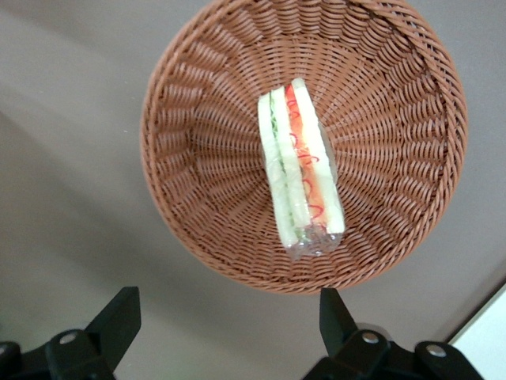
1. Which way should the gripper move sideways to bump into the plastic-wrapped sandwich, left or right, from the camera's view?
right
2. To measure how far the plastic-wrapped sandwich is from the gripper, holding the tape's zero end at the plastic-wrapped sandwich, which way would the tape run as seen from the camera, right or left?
left
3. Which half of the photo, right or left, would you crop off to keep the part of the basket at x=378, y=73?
left
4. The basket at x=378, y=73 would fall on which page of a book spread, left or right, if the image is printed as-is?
right
